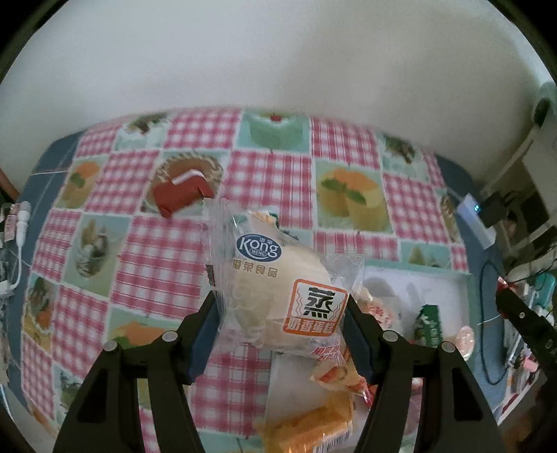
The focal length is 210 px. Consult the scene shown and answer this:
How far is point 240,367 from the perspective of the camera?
19.0 centimetres

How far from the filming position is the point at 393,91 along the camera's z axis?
0.941 ft

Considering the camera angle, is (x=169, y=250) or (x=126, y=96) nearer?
(x=169, y=250)

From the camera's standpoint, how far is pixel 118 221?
24.5cm

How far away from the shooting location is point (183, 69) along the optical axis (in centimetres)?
27.2

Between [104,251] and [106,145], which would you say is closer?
[104,251]

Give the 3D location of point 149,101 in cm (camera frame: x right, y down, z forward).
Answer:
(-26.9, -28.9, 32.2)

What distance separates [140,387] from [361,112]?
0.552 metres

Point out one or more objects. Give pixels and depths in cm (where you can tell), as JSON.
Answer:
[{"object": "wrapped steamed cake", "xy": [278, 289], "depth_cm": 8.9}, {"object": "red folded packet", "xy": [180, 195], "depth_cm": 24.3}, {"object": "orange packet", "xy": [313, 428]}]

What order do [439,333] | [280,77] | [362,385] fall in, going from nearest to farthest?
[362,385] < [439,333] < [280,77]

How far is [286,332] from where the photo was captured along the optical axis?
0.291 ft

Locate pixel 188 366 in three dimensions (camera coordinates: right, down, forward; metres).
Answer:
(-0.031, 0.044, 0.060)

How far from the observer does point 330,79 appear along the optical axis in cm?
29.2

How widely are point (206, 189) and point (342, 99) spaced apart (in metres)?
0.294

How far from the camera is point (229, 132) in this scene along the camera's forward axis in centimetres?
31.2

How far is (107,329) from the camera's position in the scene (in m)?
0.183

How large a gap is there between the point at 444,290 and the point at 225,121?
441mm

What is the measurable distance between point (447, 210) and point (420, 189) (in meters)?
0.073
